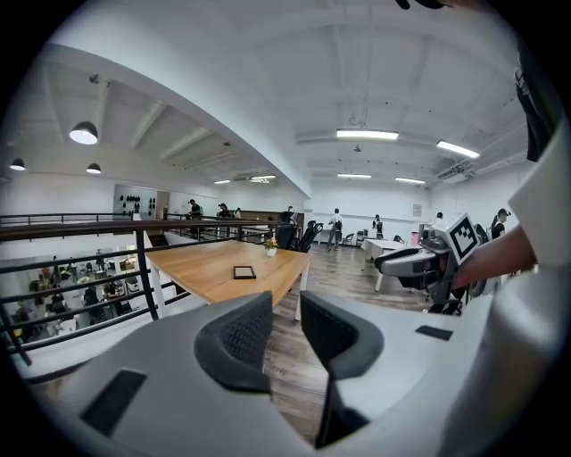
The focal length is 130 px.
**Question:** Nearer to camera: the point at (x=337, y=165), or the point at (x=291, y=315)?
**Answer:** point at (x=291, y=315)

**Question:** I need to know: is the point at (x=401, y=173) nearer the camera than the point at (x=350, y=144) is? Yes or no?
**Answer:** No

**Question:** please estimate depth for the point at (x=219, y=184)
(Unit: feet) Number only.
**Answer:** 19.9

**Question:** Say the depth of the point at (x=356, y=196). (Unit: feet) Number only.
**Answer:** 17.4

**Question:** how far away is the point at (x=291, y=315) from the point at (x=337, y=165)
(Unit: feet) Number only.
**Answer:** 17.2

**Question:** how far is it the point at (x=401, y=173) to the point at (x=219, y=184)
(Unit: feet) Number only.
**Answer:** 26.2

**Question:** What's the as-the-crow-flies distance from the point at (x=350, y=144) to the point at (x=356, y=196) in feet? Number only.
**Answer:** 8.1

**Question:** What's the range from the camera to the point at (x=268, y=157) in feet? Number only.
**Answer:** 7.6

